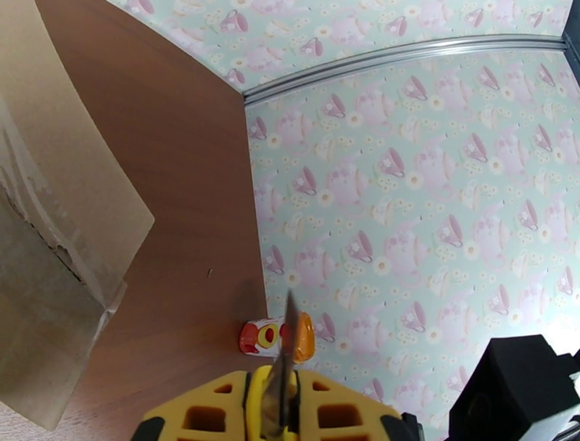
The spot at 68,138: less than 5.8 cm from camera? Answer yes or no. No
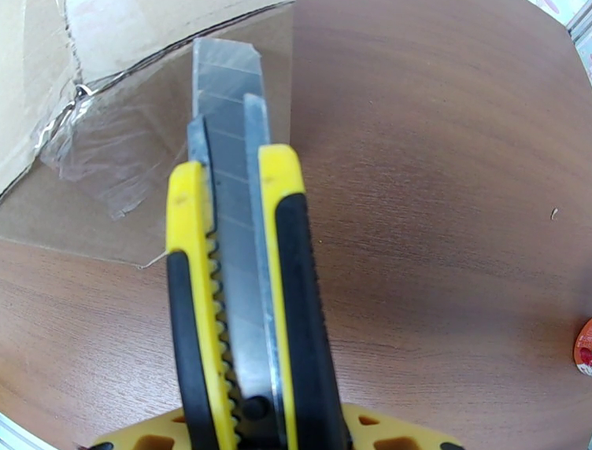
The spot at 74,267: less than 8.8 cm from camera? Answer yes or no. No
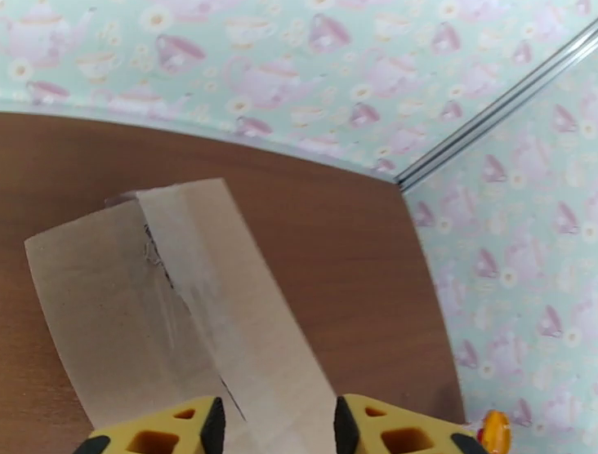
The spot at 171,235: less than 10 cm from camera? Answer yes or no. No
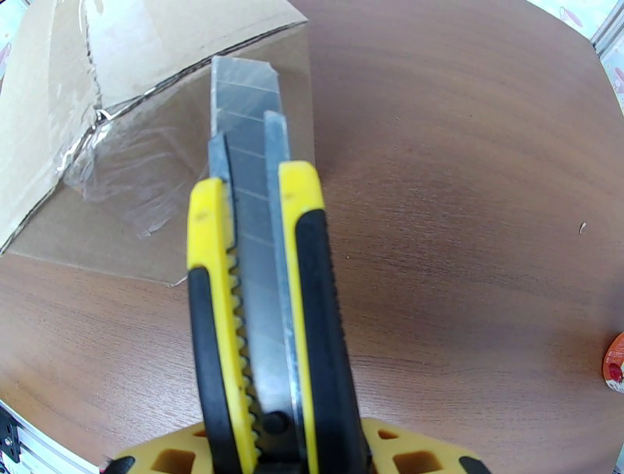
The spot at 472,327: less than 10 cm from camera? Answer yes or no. No
